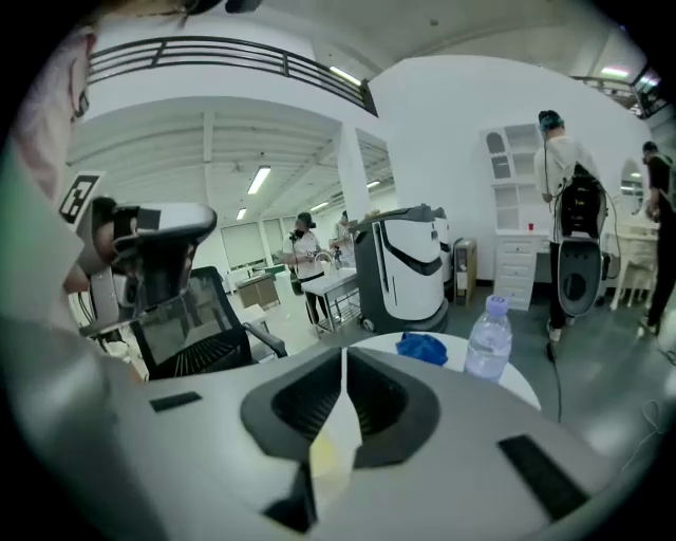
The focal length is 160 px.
1. Estimate depth: pixel <354, 306>. Report lengths in m. Answer in JSON.
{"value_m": 2.21}
2. How far is pixel <468, 218> away from pixel <305, 314> in m? Answer in JSON.
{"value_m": 2.84}
3. please estimate depth for pixel <468, 218>
Report lengths in m. Answer in JSON.
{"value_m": 1.61}
4. How much further from the camera does pixel <409, 187> appear to be than pixel <437, 336> in m? Answer in JSON.
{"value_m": 1.70}
